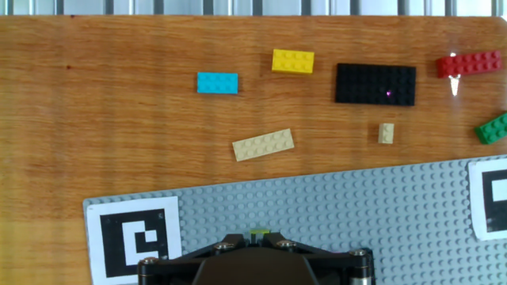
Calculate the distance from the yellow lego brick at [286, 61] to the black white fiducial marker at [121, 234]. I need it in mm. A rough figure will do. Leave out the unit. 191
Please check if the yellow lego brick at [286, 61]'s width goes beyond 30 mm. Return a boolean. False
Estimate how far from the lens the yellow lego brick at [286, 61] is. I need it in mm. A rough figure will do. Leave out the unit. 283
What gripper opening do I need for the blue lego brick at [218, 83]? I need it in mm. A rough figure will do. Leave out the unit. 16
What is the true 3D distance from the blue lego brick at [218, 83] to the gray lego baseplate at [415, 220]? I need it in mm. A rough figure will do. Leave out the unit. 197
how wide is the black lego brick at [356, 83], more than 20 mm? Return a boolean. True
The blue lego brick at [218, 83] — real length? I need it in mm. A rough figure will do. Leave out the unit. 32
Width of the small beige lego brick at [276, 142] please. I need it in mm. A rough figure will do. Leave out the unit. 16
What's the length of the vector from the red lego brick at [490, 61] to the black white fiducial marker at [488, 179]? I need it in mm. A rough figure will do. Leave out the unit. 96
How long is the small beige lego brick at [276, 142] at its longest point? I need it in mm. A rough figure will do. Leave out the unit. 48
